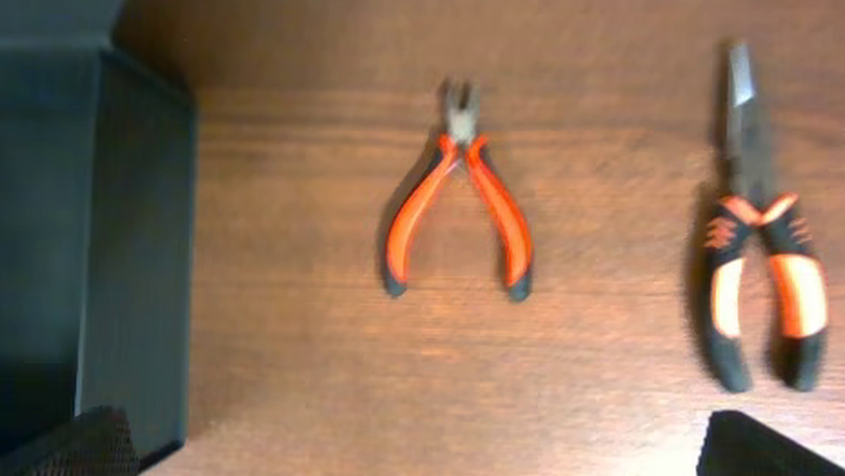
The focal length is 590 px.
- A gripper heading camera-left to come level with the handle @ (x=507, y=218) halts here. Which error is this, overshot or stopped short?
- Overshot.
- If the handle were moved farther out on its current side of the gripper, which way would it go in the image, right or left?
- Right.
